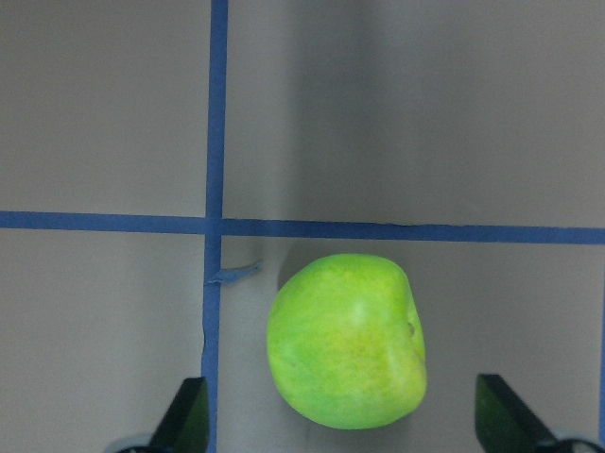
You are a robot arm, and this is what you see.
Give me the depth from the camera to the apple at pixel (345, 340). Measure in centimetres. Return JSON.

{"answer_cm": 18.3}

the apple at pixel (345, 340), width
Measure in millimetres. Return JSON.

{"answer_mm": 80}

